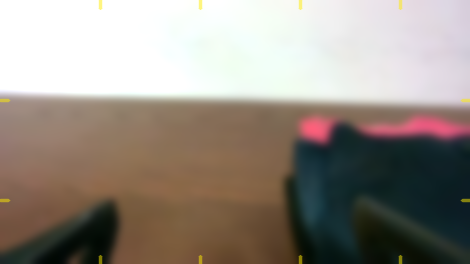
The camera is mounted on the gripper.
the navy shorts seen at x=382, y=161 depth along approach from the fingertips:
22.3 cm
